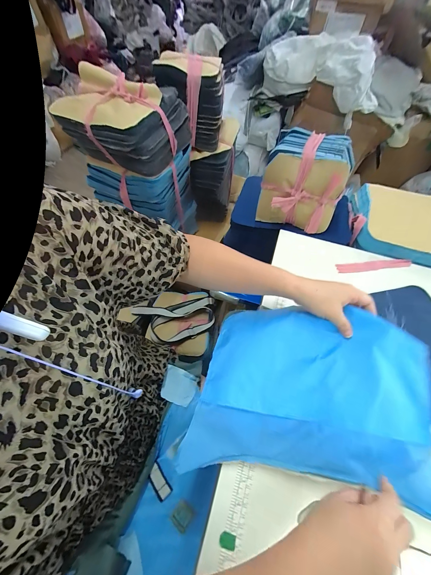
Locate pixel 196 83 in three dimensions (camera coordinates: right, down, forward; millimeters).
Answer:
(-54, -578, 676)

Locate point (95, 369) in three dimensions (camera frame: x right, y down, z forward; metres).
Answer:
(-0.133, 0.091, 0.264)

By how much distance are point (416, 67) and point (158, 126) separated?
6.344ft

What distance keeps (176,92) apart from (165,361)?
640 mm

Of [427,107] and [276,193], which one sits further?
[427,107]

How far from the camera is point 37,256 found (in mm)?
229

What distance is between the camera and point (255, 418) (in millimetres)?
328

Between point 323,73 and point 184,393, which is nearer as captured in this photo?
point 184,393

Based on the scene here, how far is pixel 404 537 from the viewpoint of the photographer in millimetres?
245

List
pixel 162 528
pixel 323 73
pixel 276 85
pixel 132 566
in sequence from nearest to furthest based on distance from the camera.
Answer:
pixel 132 566 → pixel 162 528 → pixel 323 73 → pixel 276 85

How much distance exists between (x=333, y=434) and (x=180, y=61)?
0.96m

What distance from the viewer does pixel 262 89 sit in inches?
63.87

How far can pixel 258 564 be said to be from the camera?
0.779 feet

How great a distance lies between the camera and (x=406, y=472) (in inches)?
12.31

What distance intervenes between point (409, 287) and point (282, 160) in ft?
1.27

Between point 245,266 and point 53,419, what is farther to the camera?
point 245,266

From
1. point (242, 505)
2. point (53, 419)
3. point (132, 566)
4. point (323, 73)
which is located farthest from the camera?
point (323, 73)

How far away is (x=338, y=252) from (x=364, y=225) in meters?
0.09

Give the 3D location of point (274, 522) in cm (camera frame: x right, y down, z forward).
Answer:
(7.5, 29.9, 30.3)

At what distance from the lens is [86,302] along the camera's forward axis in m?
0.28

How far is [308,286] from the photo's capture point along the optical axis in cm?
35.6

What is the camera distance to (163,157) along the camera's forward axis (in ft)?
2.02

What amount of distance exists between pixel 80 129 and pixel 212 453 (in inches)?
27.86
